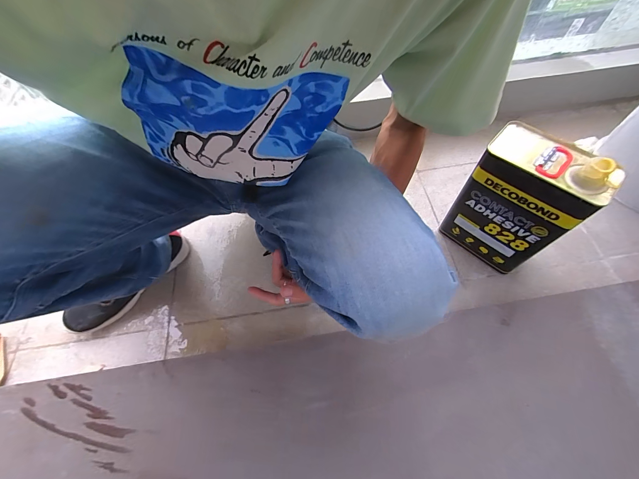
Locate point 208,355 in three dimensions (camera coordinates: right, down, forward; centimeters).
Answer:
(-19.7, 20.6, 49.6)

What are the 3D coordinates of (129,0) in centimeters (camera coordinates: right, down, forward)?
(-10.5, -13.2, 15.6)

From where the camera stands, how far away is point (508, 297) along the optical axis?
21.25 inches

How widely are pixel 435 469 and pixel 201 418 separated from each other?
0.369m

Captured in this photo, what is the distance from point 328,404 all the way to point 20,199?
0.463 m

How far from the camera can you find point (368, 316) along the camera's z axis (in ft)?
0.674

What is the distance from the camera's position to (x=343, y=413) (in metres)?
0.454

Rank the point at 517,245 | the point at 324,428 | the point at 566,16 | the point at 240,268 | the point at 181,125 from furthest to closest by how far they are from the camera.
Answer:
1. the point at 566,16
2. the point at 240,268
3. the point at 517,245
4. the point at 324,428
5. the point at 181,125

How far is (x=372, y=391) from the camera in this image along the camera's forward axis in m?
0.466

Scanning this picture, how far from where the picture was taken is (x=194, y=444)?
0.435 metres

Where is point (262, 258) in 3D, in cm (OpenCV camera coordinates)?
(-12.3, 4.3, 61.0)

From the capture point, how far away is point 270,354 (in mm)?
502

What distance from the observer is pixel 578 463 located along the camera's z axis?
379 mm

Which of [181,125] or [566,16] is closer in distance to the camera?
[181,125]

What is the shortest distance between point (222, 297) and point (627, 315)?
759 mm

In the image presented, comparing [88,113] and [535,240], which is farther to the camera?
[535,240]

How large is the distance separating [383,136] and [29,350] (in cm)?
76.7

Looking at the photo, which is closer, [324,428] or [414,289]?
[414,289]

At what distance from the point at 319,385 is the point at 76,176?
0.441 meters

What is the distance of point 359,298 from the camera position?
208 millimetres

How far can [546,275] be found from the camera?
566 millimetres

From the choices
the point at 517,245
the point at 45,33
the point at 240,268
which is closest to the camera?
the point at 45,33

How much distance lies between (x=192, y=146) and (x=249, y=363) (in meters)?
0.382
